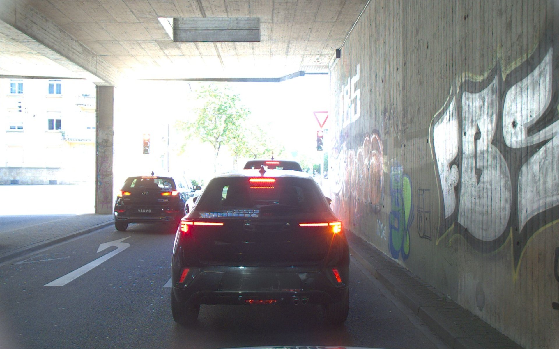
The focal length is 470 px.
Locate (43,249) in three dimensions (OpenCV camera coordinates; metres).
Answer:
(-4.63, 1.42, 9.03)

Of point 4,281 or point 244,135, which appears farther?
point 244,135

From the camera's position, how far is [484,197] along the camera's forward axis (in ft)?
15.7

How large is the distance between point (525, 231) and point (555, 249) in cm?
38

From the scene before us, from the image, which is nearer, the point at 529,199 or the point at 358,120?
the point at 529,199

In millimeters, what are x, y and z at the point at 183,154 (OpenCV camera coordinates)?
(-13661, -2192, 64020)

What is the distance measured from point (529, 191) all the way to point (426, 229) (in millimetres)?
2643

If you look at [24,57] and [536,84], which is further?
[24,57]

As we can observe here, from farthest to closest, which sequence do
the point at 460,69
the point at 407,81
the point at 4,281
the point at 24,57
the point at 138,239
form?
the point at 24,57 → the point at 138,239 → the point at 407,81 → the point at 4,281 → the point at 460,69

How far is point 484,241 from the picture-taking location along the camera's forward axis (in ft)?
15.6

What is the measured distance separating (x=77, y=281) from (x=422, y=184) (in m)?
4.99

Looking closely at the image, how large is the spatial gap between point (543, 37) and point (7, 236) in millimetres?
10408

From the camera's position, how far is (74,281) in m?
6.56

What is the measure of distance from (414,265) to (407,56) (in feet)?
10.0

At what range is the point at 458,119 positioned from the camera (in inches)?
215

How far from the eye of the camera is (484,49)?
4.78 m

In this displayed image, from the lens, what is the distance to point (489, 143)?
4.68 metres

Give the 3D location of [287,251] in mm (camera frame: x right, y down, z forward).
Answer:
(29, 683, 4243)

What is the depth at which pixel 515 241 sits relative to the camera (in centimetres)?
418

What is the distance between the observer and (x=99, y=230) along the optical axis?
39.4 feet

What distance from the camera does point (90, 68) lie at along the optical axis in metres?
13.3

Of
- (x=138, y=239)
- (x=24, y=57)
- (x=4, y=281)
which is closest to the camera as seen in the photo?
(x=4, y=281)

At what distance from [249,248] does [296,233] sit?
0.45 m
